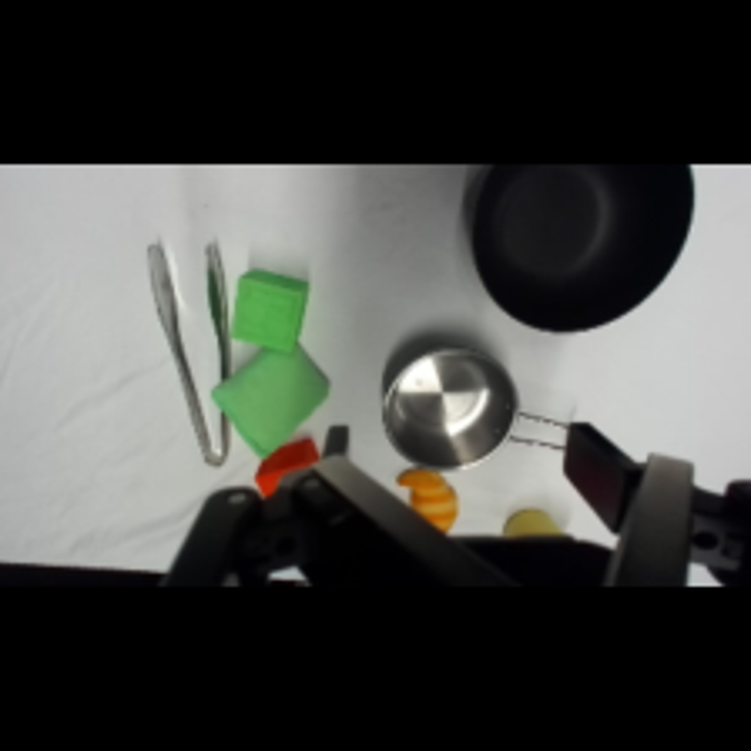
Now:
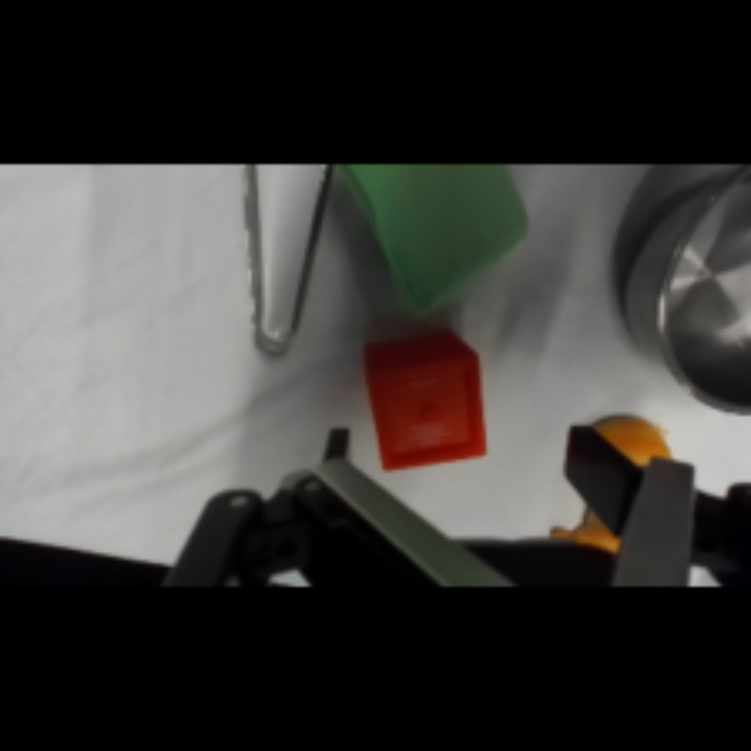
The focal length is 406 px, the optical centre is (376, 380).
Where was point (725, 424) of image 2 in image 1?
[477, 463]
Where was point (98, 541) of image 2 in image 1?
[146, 565]
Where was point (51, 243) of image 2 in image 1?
[100, 427]
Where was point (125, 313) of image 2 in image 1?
[140, 453]
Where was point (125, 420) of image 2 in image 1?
[149, 503]
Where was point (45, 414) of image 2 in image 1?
[109, 505]
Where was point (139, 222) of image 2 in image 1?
[139, 412]
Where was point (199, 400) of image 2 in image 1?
[185, 488]
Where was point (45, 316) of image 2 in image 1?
[102, 459]
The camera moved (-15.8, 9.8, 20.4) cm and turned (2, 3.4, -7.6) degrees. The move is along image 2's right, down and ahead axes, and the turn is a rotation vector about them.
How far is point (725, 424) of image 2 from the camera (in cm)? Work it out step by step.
In image 1: (477, 463)
Lens distortion: small
With the camera's turn undone = (477, 463) rotated by (-2, -3.4, 7.6) degrees = (440, 488)
Disparity in x = 440 − 725 = -285 px
Pixels from centre = 440 − 376 = 64 px
Depth = (focal length × move right − pixels from centre × move ahead) ÷ disparity = (406 × (-15.8) − 64 × 20.4) ÷ (-285) = (-6414.8 − 1305.6) ÷ (-285) = -7720.4 ÷ (-285) = 27.1 cm
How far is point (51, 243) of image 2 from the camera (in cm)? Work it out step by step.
In image 1: (100, 427)
Lens distortion: small
With the camera's turn undone = (100, 427) rotated by (-2, -3.4, 7.6) degrees = (57, 403)
Disparity in y = 403 − 243 = 160 px
Pixels from centre = 403 − 380 = 23 px
Depth = (focal length × move down − pixels from centre × move ahead) ÷ disparity = (406 × 9.8 − 23 × 20.4) ÷ 160 = (3978.8 − 469.2) ÷ 160 = 3509.6 ÷ 160 = 21.9 cm
